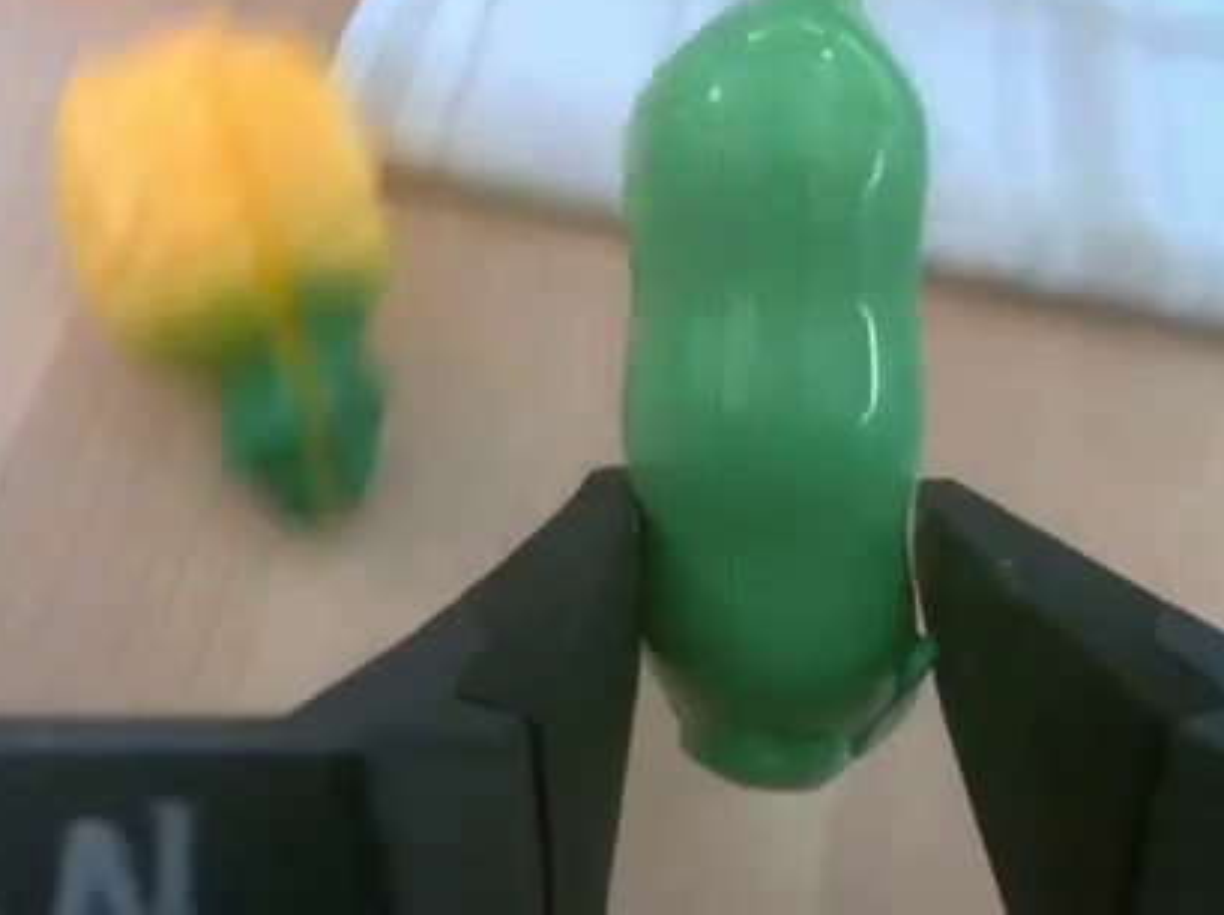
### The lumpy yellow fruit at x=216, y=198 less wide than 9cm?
Yes.

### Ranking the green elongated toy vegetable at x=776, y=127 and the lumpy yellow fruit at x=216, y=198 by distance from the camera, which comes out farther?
The lumpy yellow fruit, I'd say.

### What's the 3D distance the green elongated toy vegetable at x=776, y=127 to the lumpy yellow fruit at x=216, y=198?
Estimated: 9.3cm.

